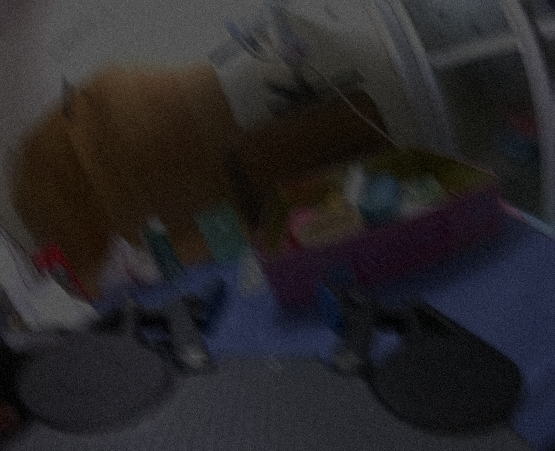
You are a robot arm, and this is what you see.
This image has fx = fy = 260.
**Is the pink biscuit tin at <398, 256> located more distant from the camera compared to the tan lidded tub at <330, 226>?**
nope

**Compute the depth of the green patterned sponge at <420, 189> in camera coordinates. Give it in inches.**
13.8

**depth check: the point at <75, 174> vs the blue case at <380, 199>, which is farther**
point at <75, 174>

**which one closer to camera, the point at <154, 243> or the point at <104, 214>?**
point at <154, 243>

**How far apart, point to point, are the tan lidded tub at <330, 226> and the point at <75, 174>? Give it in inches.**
25.1

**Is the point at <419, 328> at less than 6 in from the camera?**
yep

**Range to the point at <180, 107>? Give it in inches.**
19.7

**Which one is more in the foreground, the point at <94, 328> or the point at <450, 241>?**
point at <94, 328>

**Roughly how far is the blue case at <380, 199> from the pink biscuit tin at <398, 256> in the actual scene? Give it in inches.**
3.6

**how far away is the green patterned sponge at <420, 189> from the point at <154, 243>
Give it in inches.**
18.5

